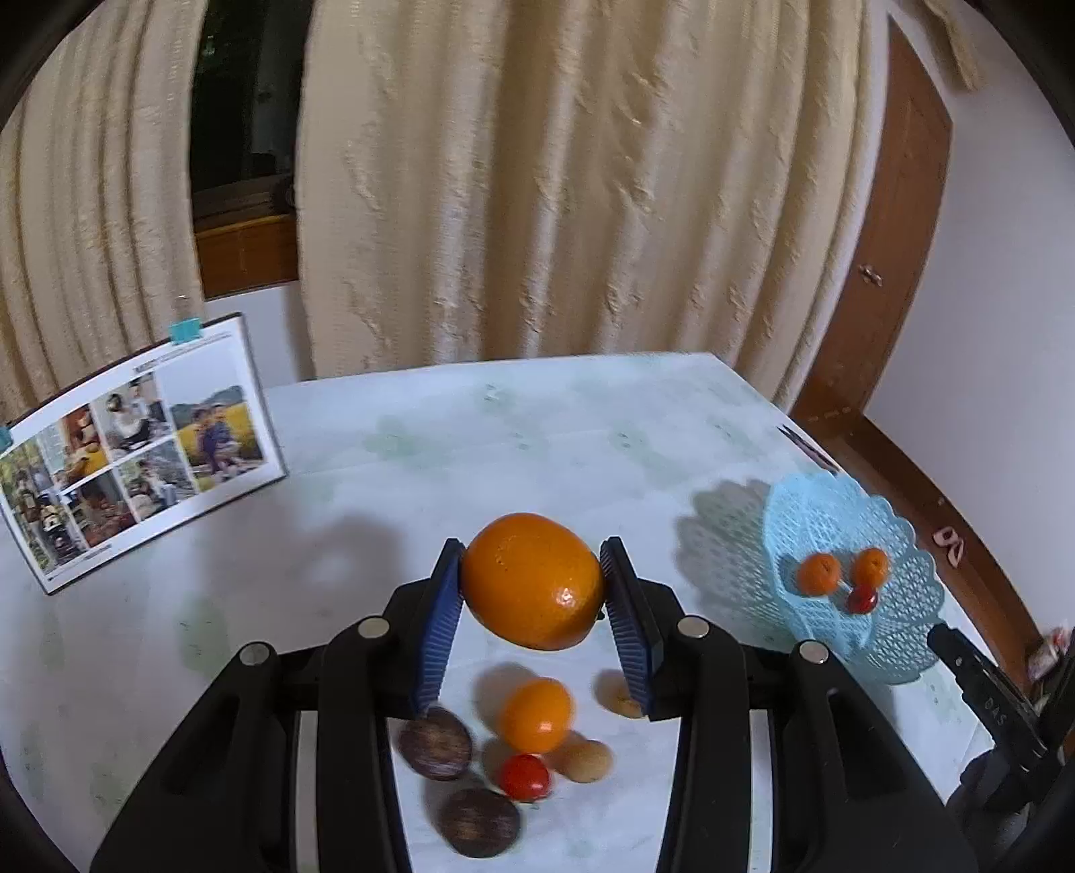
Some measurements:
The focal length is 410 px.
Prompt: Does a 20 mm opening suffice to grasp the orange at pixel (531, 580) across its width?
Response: No.

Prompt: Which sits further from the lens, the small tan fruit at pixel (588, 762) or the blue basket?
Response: As for the blue basket and the small tan fruit at pixel (588, 762), the farther away is the blue basket.

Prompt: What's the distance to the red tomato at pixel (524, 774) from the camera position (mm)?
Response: The range from the camera to the red tomato at pixel (524, 774) is 154 mm.

